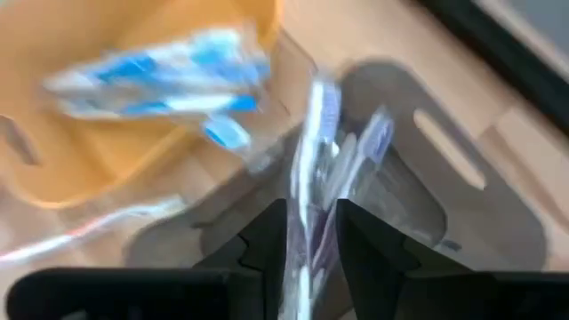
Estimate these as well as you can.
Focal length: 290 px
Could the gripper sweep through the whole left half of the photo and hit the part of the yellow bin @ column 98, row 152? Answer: Yes
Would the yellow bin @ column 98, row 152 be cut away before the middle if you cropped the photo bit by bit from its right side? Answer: No
